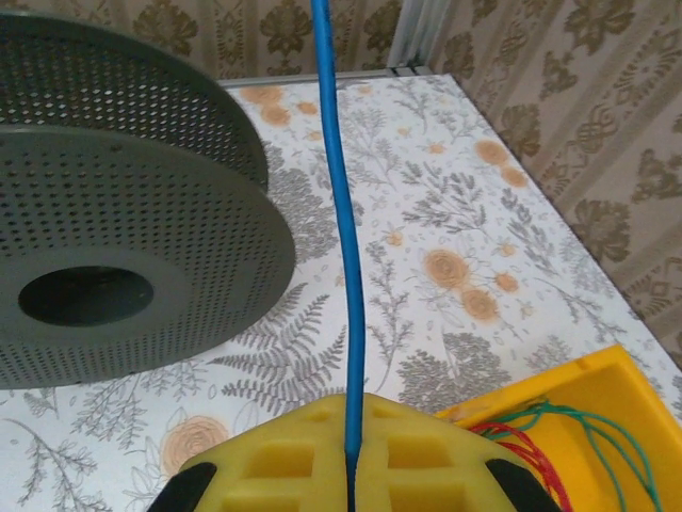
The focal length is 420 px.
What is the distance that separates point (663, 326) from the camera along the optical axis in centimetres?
35.4

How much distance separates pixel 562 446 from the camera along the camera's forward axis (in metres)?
0.287

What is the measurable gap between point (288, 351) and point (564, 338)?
229 millimetres

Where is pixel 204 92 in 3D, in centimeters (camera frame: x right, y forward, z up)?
(-6.7, 19.8, 7.8)

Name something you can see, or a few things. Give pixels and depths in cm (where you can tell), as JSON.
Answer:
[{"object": "bench", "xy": [448, 192], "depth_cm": 42.1}, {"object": "blue cable", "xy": [339, 213]}, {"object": "spool", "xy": [129, 245], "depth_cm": 17.3}]

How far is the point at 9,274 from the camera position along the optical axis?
0.530 ft

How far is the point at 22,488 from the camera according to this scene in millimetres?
231

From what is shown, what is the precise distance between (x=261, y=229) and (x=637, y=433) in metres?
0.250

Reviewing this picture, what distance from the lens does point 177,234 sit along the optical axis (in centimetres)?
17.6

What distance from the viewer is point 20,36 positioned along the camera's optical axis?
5.96 inches

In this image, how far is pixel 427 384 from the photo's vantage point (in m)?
0.304

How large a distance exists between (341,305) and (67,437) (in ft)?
0.645

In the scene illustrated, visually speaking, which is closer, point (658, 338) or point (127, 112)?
point (127, 112)

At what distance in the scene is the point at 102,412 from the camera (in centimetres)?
25.8

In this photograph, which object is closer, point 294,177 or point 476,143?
point 294,177

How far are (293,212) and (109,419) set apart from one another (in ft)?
0.685

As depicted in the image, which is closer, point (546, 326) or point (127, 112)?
point (127, 112)

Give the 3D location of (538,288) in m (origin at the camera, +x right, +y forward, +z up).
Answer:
(0.174, 0.371, -0.029)
